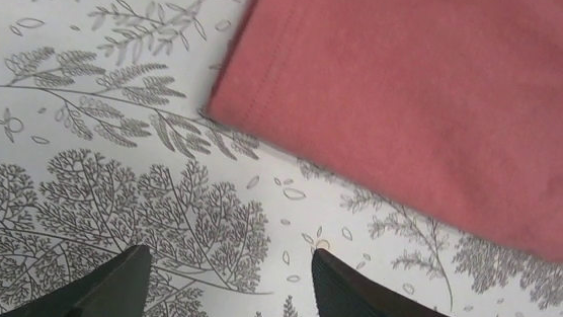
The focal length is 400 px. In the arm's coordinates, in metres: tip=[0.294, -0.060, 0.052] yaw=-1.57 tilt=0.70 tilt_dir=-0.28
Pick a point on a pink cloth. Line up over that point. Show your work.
Pink cloth: at (408, 76)
Where the gripper would land: (210, 232)
Error right in the image ≈ 0.091 m
Error up in the image ≈ 0.071 m
Image right, in the arm's axes = (cos(yaw), sin(yaw)) = (cos(-1.57), sin(-1.57)) = (0.001, -1.000)
Image up, in the arm's axes = (-sin(yaw), cos(yaw)) = (1.000, 0.001)
Move = error right × image right + error up × image up = 0.091 × (0.001, -1.000) + 0.071 × (1.000, 0.001) = (0.071, -0.091) m
Target = tip + move = (0.294, -0.060) + (0.071, -0.091) = (0.365, -0.151) m
Distance to move = √(0.071² + (-0.091)²) = 0.115 m
Already lined up (within 0.02 m)? 0.115 ≥ 0.02, so no
